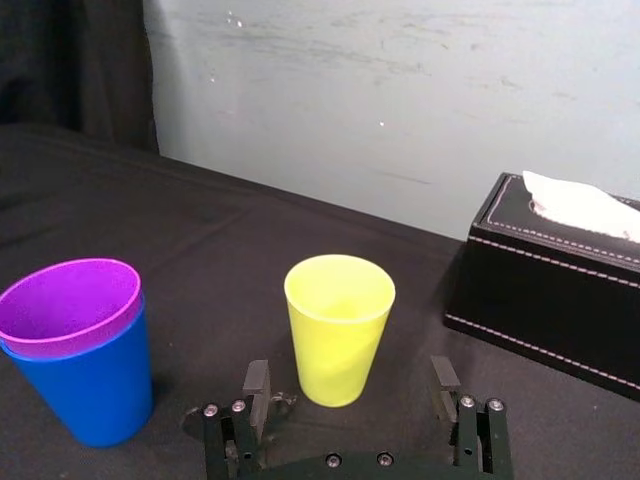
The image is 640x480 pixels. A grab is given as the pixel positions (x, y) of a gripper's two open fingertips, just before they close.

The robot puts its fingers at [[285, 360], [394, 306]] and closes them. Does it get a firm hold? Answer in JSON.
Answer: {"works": true}

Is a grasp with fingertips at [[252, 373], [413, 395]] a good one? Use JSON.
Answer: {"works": false, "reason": "slips"}

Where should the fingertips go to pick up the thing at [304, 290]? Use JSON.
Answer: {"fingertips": [[268, 316], [405, 330]]}

